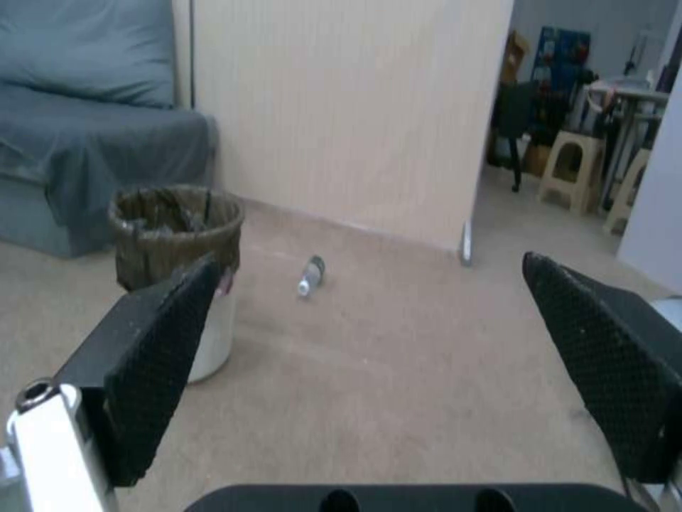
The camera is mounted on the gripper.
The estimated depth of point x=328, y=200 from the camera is 171 cm.
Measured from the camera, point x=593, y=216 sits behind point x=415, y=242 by 116 cm.
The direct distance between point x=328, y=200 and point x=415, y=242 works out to 45 cm.
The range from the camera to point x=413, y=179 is 158 cm.
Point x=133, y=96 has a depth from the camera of 149 cm.
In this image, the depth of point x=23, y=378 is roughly 69 cm.
